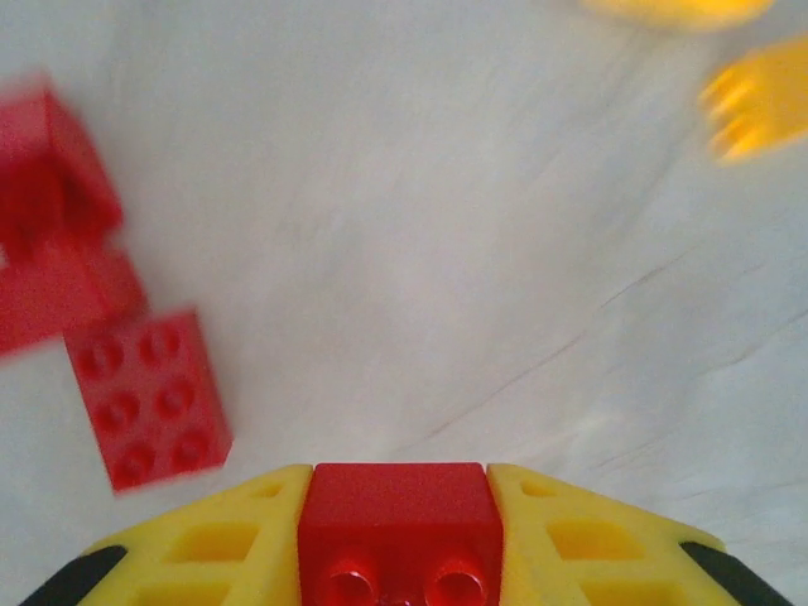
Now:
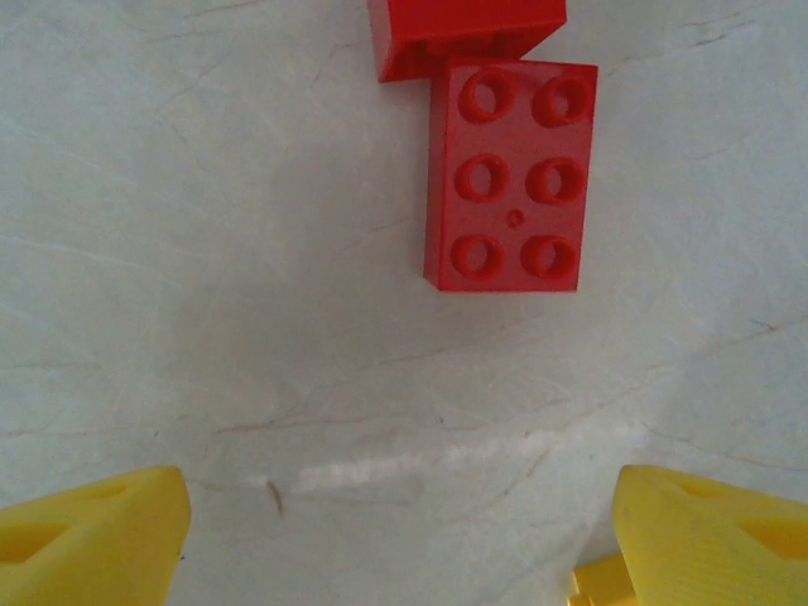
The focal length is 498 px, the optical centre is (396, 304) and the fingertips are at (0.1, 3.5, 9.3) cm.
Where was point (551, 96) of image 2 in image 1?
[152, 342]
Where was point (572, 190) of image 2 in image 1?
[191, 396]
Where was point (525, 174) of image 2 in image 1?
[152, 399]
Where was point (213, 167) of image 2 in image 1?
out of view
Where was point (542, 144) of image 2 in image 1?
[157, 374]
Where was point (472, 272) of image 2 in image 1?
[136, 474]
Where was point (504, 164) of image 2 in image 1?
[134, 397]
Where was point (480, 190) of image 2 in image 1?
[121, 419]
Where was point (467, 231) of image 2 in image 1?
[121, 449]
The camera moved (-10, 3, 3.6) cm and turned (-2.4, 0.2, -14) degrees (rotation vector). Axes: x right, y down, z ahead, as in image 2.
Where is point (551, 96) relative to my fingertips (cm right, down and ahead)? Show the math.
Match in image 1: (152, 342)
Lens distortion: small
Corrected for the turn = (152, 342) rotated by (2.4, -0.2, 14) degrees = (150, 261)
Shift in x = 150 - 551 = -401 px
Pixels from centre = 150 - 396 = -246 px
Depth = (focal length × move right - pixels from centre × move ahead) / shift = (498 × (-10) - (-246) × 3.6) / (-401) = (-4980 - (-885.6)) / (-401) = -4094.4 / (-401) = 10.2 cm
Right of the camera = (x - centre x) × depth / focal length = (551 - 396) × 10.2 / 498 = 3.2 cm
Down from the camera = (y - centre y) × depth / focal length = (96 - 304) × 10.2 / 498 = -4.3 cm
From the fingertips = (right, down, depth) - fingertips = (3.2, -4.3, 10.2) - (0.1, 3.5, 9.3) = (3.1, -7.8, 0.9) cm
Is that point where the fingertips would close? no
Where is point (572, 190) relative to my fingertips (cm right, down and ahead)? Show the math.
Match in image 1: (191, 396)
Lens distortion: small
Corrected for the turn = (191, 396) rotated by (2.4, -0.2, 14) degrees = (176, 323)
Shift in x = 176 - 572 = -396 px
Pixels from centre = 176 - 396 = -220 px
Depth = (focal length × move right - pixels from centre × move ahead) / shift = (498 × (-10) - (-220) × 3.6) / (-396) = (-4980 - (-792)) / (-396) = -4188 / (-396) = 10.6 cm
Right of the camera = (x - centre x) × depth / focal length = (572 - 396) × 10.6 / 498 = 3.7 cm
Down from the camera = (y - centre y) × depth / focal length = (190 - 304) × 10.6 / 498 = -2.4 cm
From the fingertips = (right, down, depth) - fingertips = (3.7, -2.4, 10.6) - (0.1, 3.5, 9.3) = (3.6, -5.9, 1.3) cm
Is that point where the fingertips would close? no
